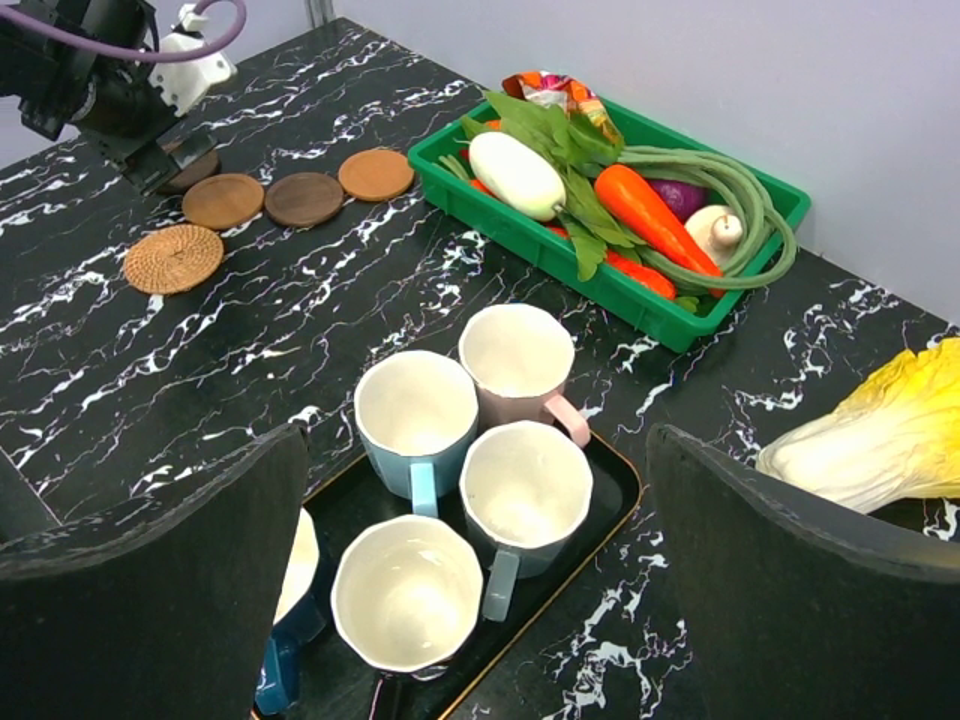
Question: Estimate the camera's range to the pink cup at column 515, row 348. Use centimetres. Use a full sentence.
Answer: In camera coordinates, the pink cup at column 515, row 348 has a depth of 44.5 centimeters.

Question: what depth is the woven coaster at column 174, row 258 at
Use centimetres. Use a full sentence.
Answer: In camera coordinates, the woven coaster at column 174, row 258 has a depth of 61.0 centimeters.

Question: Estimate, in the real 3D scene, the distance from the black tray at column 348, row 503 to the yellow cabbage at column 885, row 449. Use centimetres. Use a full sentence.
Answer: The Euclidean distance from the black tray at column 348, row 503 to the yellow cabbage at column 885, row 449 measures 41.0 centimeters.

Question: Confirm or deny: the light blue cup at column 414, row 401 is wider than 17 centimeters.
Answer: nope

